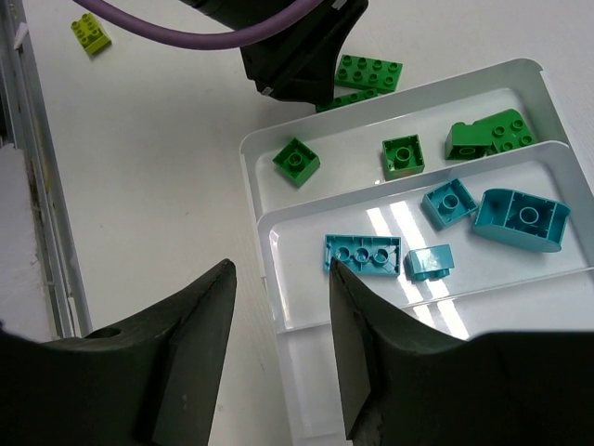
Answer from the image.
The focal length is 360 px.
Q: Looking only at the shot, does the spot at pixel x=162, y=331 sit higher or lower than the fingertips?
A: lower
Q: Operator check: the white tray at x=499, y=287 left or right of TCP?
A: right
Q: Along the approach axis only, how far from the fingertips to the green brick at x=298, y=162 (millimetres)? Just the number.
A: 192
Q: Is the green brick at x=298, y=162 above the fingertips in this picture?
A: yes
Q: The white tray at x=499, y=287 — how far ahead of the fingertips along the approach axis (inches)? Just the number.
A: 2.8
